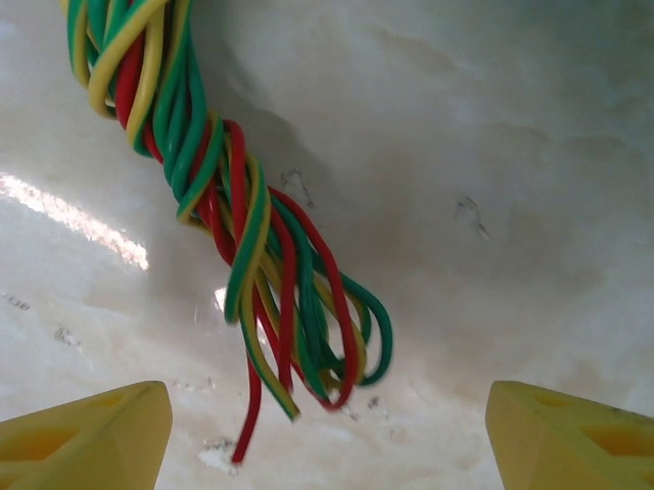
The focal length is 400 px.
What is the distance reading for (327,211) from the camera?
11.4 centimetres

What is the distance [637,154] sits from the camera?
0.120 meters

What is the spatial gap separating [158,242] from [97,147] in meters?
0.028

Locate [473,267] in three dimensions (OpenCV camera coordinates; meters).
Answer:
(0.046, 0.006, 0.126)

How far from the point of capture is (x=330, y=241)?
117mm

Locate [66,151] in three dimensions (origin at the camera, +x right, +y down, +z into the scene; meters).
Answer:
(-0.066, -0.025, 0.101)

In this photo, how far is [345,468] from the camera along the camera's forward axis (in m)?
0.146

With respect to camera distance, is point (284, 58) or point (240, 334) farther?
point (240, 334)

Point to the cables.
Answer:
(240, 225)

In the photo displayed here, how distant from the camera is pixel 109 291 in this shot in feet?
0.374

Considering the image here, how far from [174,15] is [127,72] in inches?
0.58

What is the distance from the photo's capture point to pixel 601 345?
0.466ft

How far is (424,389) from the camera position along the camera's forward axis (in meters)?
0.139

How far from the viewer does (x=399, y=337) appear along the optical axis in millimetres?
131

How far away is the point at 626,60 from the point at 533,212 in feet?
0.155

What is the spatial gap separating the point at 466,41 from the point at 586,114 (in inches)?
1.66

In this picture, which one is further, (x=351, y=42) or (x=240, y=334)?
(x=240, y=334)
